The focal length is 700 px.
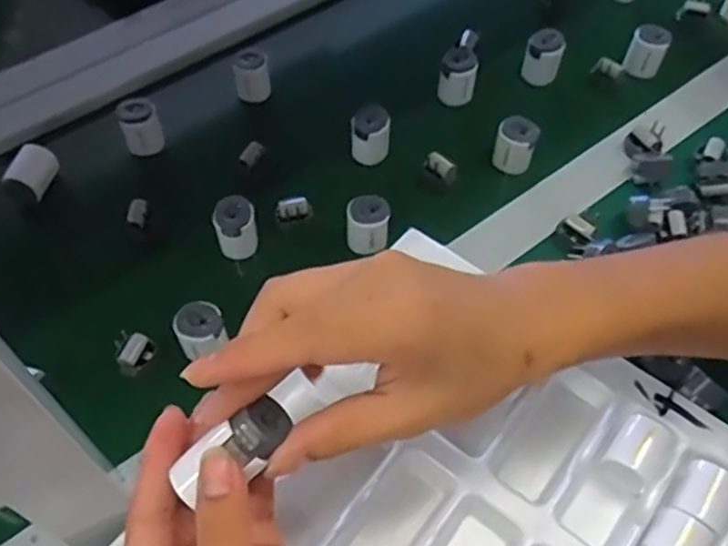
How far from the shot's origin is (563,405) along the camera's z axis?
0.459 m

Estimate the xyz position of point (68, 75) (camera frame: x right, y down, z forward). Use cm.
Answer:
(-29.9, -20.0, 70.4)

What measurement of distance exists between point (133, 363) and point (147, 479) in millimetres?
176

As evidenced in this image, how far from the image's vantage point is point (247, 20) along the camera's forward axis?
798mm

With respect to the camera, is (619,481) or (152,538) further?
(619,481)

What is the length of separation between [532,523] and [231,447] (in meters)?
0.196

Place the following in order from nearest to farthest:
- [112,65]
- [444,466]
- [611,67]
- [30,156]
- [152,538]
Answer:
1. [152,538]
2. [444,466]
3. [30,156]
4. [611,67]
5. [112,65]

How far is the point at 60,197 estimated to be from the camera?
56.9 centimetres

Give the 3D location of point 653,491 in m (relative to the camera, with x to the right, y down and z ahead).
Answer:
(0.167, 0.126, 0.406)

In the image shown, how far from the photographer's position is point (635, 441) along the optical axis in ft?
1.371

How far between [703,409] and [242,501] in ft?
0.988

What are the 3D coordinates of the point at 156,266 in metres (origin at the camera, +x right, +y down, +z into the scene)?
(-0.167, -0.005, 0.561)

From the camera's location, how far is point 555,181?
0.565 metres

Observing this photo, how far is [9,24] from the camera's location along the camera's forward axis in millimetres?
911

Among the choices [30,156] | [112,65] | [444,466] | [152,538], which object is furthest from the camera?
[112,65]

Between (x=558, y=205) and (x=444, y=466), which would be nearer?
(x=444, y=466)

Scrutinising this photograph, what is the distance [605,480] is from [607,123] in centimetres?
36.2

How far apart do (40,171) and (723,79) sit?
1.853 feet

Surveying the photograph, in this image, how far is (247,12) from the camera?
0.796m

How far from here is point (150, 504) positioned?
297mm

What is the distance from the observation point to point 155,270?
0.560 meters

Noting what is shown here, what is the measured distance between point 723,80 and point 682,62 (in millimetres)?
111

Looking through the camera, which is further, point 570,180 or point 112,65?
point 112,65
